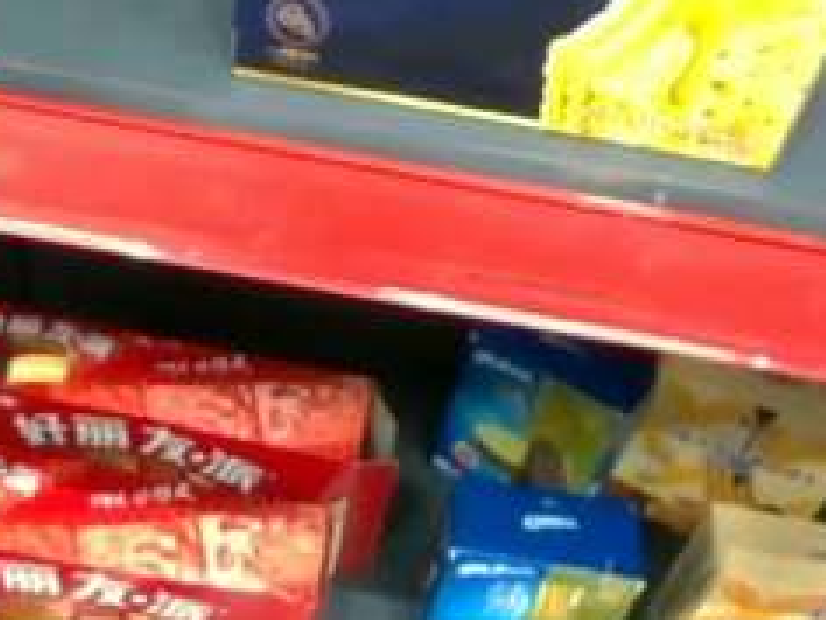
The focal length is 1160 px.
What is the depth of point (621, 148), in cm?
28.8
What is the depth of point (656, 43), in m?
0.27
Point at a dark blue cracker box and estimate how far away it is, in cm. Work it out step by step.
Pixel: (540, 562)
Edges: (436, 578), (629, 612)
Span in the image = √((629 - 436)² + (612 - 578)²) = 196 px
Real span ≈ 8.3 cm
Distance = focal length · real span / span in the image = 1160 · 8.3 / 196 = 49.1 cm
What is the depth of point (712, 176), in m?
0.28
